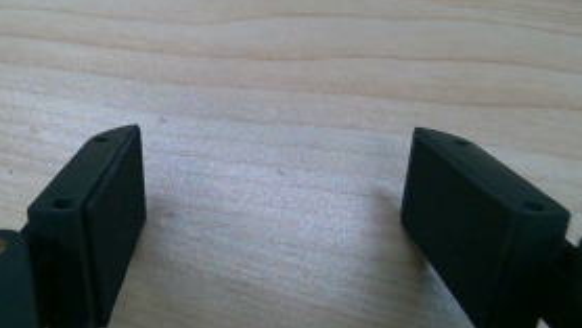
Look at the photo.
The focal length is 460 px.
> Say the depth of point (449, 235). In cm, please. Digits only.
8.5
> Please report the distance between the lens and point (403, 226). In cm, please. Digits only.
11.2
> Say which is more distant from the camera: point (553, 232) or point (365, 247).
point (365, 247)
> Need depth of point (287, 67) from the camera. In cm, please. Digits only.
13.0
> Depth reading at point (344, 255), in cm? Digits only.
10.7
> How far is point (178, 201) from where the picture was taken, in cm? Digits only.
10.8
